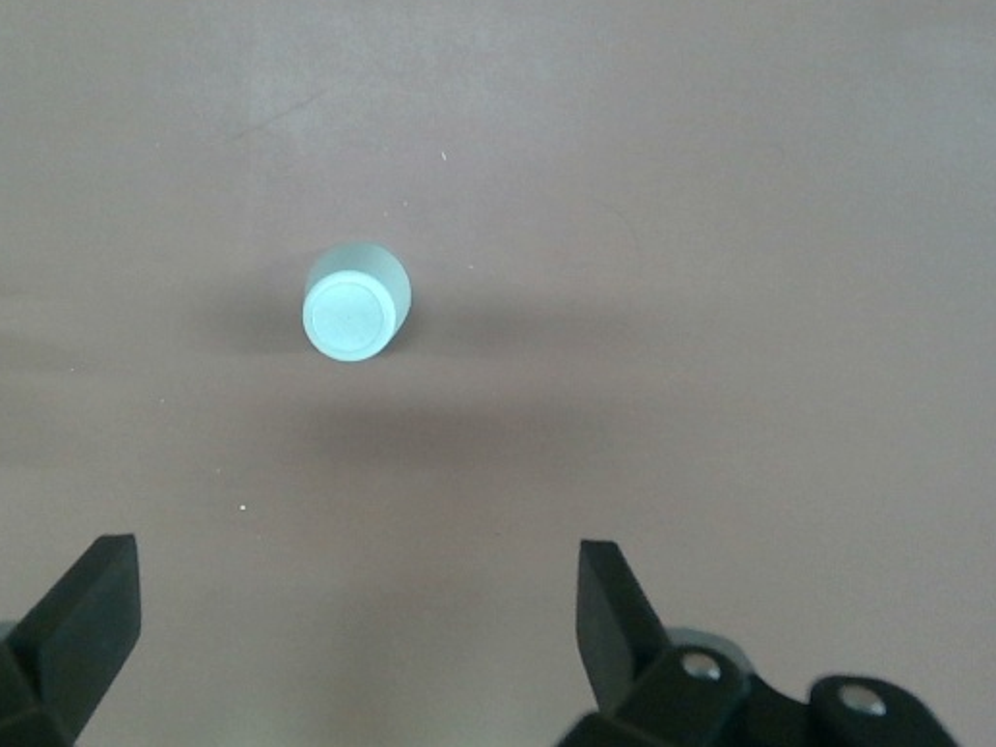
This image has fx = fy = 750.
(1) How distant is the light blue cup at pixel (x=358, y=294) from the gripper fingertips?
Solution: 28.9cm
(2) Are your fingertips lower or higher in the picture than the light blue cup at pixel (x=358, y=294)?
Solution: lower
